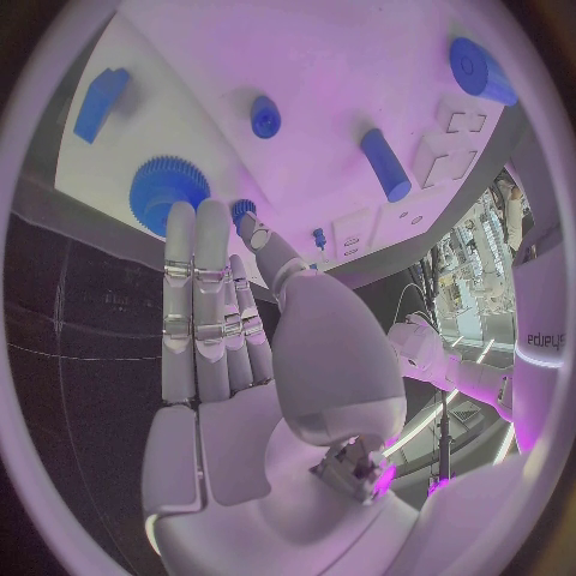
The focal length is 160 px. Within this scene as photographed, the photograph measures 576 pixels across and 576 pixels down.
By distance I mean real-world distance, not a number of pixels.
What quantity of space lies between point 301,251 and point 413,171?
0.170 metres

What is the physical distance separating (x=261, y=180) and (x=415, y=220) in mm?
253

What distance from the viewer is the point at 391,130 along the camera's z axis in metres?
0.074

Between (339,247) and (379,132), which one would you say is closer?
(379,132)

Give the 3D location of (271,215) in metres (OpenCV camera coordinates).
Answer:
(-0.011, -0.057, 0.154)

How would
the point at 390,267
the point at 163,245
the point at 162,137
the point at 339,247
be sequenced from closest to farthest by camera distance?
the point at 162,137, the point at 163,245, the point at 339,247, the point at 390,267

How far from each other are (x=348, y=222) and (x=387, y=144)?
111 millimetres

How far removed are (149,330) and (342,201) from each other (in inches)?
28.56

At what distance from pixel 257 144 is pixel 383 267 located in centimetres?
50.3

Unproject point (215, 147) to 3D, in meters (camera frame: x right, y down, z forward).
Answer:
(-0.041, -0.070, 0.080)

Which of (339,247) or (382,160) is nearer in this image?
(382,160)

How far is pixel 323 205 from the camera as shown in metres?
0.155

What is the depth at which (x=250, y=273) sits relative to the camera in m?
0.261

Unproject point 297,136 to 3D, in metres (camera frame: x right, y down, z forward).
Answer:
(0.008, -0.069, 0.076)

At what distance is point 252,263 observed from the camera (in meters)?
0.234

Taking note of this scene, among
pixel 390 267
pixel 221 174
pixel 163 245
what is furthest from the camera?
pixel 390 267

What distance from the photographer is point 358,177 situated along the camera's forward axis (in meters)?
0.112

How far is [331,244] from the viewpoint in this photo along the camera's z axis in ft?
0.781

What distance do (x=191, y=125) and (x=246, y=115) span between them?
3.4 centimetres

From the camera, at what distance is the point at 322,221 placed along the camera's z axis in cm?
18.0

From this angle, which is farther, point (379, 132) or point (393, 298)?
point (393, 298)

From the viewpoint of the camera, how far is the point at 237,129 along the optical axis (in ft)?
0.212

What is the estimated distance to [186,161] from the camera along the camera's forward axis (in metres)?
0.082
